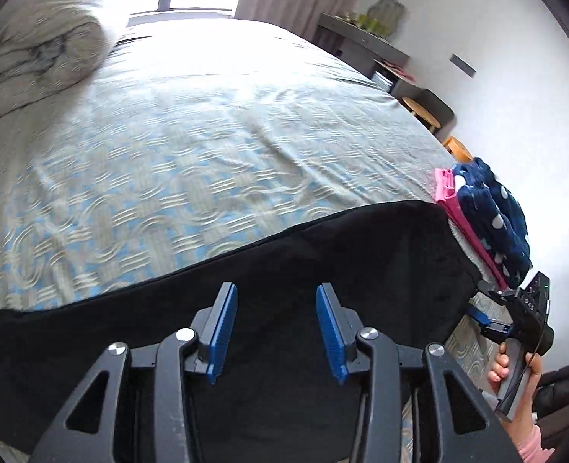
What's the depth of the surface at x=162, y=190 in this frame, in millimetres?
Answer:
258 mm.
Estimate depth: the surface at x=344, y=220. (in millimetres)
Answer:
Roughly 292 mm from the viewpoint.
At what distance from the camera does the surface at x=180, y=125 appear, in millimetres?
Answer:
It's 325 mm away.
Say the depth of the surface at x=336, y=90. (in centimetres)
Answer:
Depth: 57.8 cm.
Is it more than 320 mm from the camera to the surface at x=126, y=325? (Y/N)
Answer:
N.
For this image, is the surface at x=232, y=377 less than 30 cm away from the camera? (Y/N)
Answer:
Y.
